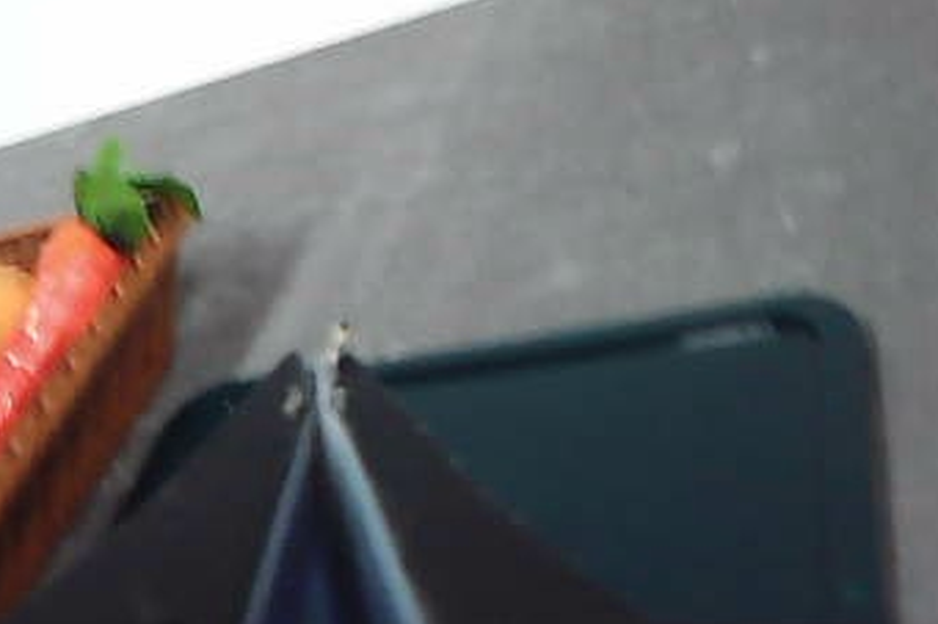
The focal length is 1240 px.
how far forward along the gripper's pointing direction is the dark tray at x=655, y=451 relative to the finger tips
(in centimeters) 22.1 cm
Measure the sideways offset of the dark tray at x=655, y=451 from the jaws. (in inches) right by 4.1 in
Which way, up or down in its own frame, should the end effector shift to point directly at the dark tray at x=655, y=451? down
